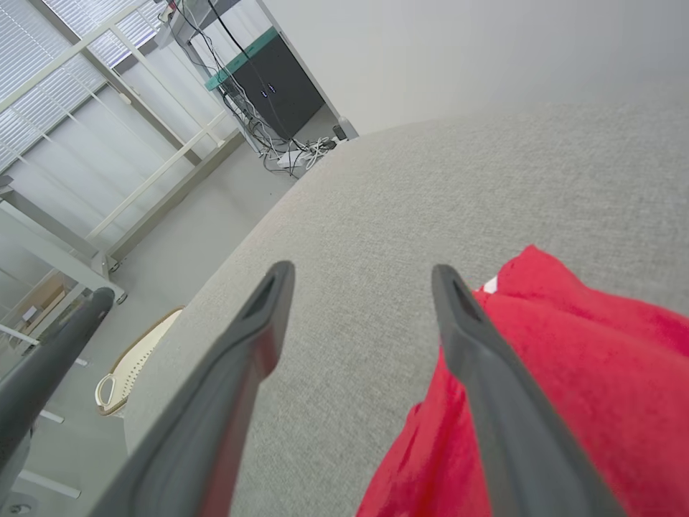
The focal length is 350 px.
Pixel 396,431 is how far from pixel 463,145? Use m.
Answer: About 0.266m
Now find how far pixel 372,57 is from pixel 304,35. Use m.
Answer: About 0.205m
Pixel 396,431 or pixel 142,218, farther from camera?
Answer: Pixel 142,218
Compute the depth difference, pixel 372,57 minus pixel 463,145. Use m.
Answer: About 0.452m
